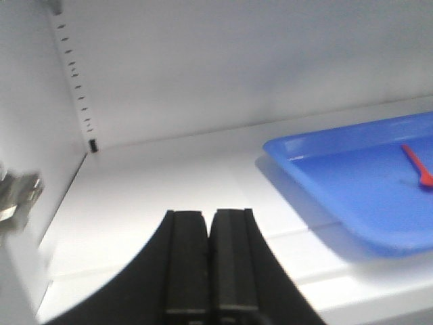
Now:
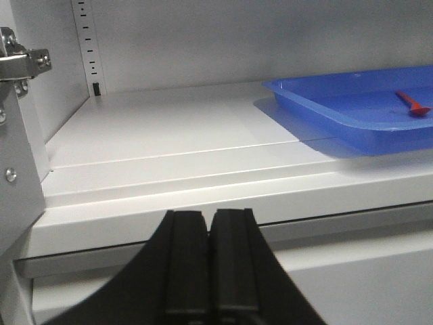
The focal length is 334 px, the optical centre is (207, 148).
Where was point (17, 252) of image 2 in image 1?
out of view
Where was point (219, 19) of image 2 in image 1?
[214, 66]
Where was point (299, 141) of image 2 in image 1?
[307, 228]
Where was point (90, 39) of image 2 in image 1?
[84, 98]
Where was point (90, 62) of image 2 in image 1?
[85, 120]
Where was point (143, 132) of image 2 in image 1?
[142, 215]
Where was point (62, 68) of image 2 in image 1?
[56, 140]
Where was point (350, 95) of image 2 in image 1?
[354, 148]
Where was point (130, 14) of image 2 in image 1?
[123, 69]
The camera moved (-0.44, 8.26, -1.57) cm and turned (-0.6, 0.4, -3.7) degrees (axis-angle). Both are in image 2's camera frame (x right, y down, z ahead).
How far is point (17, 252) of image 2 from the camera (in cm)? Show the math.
Match in image 1: out of view, so can't triangulate
Depth ~ 22.4 cm
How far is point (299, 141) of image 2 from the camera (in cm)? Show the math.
Match in image 1: (307, 228)
Lens distortion: small
With the camera's turn undone = (307, 228) rotated by (0.6, -0.4, 3.7) degrees = (299, 230)
Disparity in y = 230 - 141 = 89 px
Pixels from centre = 230 - 148 = 82 px
Depth = (focal length * move down - pixels from centre * move ahead) / disparity = (334 * 8.26 - 82 * (-1.57)) / 89 = (2758.84 - (-128.74)) / 89 = 2887.58 / 89 = 32.4 cm
